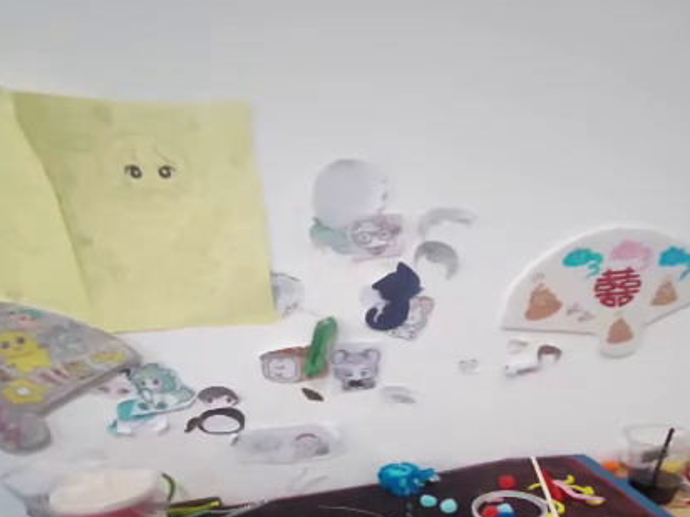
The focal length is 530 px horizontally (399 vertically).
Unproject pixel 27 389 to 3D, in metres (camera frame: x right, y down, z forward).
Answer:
(-0.361, 0.196, 0.603)

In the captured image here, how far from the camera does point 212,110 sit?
24.92 inches

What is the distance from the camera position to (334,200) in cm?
64.1

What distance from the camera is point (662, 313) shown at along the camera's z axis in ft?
2.37

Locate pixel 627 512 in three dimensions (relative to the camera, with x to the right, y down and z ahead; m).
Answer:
(0.333, 0.381, 0.514)

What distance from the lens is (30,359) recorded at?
23.65 inches

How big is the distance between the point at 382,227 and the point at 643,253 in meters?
0.36

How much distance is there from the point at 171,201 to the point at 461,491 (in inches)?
21.66

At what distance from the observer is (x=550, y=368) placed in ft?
2.28

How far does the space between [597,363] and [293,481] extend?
481 millimetres

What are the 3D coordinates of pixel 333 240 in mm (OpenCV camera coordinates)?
(-10, -23, 647)

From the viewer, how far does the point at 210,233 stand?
627mm

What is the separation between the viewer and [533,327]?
68.8 cm

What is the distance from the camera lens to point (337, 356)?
2.122 feet

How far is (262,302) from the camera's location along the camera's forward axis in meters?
0.64
